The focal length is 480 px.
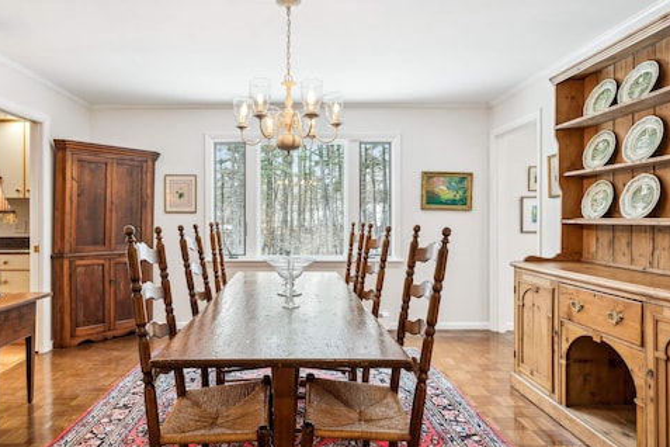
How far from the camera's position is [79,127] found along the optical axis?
4.80 m

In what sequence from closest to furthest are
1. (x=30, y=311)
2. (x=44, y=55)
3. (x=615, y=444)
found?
(x=615, y=444)
(x=30, y=311)
(x=44, y=55)

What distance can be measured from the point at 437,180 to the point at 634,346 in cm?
308

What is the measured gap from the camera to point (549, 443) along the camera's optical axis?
2651 mm

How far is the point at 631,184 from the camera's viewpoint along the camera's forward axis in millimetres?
2968

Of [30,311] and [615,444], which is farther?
[30,311]

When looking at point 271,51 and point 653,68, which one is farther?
point 271,51

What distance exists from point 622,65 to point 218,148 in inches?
147

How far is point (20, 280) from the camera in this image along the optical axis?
4.49 m

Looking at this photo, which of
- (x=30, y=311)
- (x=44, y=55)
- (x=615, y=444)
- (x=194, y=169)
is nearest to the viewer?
(x=615, y=444)

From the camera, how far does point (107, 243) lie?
457 centimetres

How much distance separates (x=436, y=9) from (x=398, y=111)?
2418 millimetres

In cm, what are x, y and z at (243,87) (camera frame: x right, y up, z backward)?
(-86, 127, -441)

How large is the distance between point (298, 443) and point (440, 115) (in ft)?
12.5

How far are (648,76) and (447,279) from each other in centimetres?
293

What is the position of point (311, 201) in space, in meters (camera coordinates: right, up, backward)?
(-0.27, 0.24, -5.26)

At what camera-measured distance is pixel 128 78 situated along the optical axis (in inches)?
159

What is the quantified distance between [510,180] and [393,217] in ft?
4.26

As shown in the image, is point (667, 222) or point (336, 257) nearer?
point (667, 222)

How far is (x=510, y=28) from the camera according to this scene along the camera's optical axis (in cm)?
316

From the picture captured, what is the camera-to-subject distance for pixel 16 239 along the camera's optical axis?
4.78 meters

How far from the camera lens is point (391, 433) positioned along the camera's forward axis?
166cm

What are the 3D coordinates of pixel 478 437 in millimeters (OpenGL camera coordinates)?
(758, -1142, -2663)
